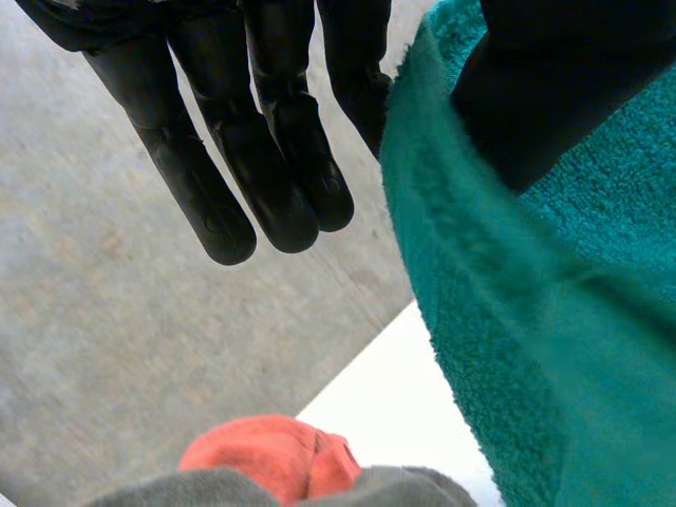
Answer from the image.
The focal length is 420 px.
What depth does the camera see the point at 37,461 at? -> around 22.7 inches
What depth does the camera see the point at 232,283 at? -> around 26.6 inches
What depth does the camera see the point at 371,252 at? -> around 30.3 inches
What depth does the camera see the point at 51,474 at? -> around 23.0 inches
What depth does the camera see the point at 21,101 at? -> around 22.4 inches
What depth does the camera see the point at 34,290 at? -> around 22.6 inches
